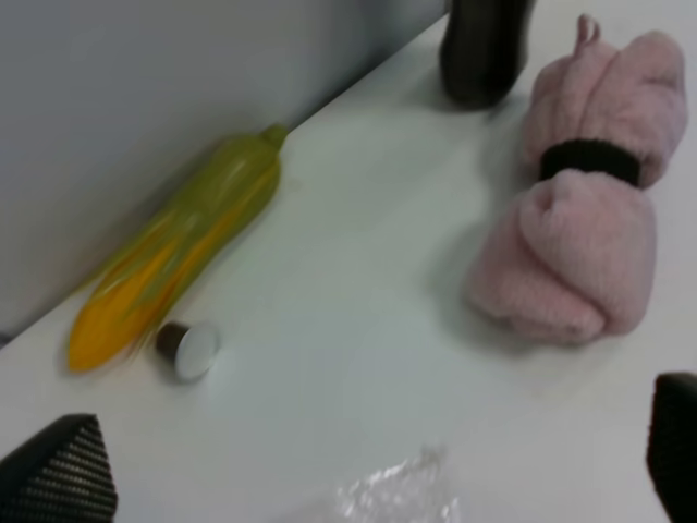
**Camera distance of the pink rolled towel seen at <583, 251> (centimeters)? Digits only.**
36.2

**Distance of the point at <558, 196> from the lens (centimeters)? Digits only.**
37.4

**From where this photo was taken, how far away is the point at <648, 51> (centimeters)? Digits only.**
43.0

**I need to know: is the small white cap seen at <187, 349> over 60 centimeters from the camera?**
No.

